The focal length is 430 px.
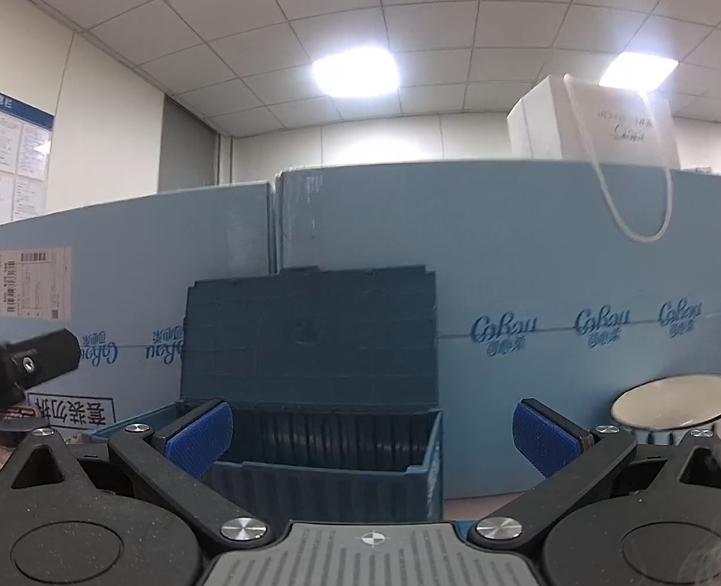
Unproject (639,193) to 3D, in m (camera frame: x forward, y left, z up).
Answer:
(0.309, -0.237, 0.086)

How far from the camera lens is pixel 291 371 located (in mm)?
303

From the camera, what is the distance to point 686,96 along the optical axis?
9.474 ft

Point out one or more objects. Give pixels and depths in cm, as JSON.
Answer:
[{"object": "white bowl", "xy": [677, 413], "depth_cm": 26.2}, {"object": "white paper bag", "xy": [595, 127], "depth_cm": 32.9}, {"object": "dark blue storage box", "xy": [327, 448], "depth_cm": 28.6}]

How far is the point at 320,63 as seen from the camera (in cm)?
282.0

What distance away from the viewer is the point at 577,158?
328mm

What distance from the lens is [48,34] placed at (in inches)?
66.10

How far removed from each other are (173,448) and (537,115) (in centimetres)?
40.1

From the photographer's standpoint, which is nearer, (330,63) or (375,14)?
(375,14)

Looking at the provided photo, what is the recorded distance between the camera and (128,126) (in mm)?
2594

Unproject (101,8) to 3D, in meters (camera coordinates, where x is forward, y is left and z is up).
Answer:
(1.769, 1.497, 1.637)

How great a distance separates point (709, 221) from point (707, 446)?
358 millimetres

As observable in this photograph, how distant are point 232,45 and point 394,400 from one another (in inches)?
116.28

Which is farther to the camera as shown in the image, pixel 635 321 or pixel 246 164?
pixel 246 164

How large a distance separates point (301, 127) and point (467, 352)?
13.557 feet

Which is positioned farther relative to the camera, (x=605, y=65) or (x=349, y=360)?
(x=605, y=65)

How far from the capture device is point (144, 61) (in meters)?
2.479

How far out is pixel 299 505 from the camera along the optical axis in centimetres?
18.3
